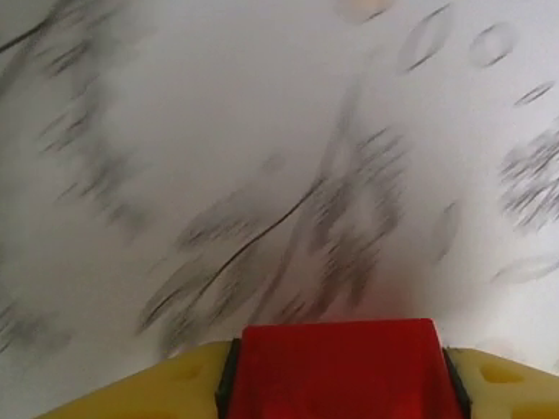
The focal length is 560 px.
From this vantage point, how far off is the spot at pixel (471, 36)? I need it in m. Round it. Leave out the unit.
0.09
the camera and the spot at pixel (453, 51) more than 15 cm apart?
No
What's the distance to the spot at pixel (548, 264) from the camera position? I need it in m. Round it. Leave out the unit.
0.10
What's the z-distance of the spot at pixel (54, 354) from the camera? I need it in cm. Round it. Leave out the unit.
11
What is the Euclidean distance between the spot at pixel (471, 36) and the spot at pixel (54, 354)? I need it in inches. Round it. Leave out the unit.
4
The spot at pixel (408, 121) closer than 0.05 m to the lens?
No
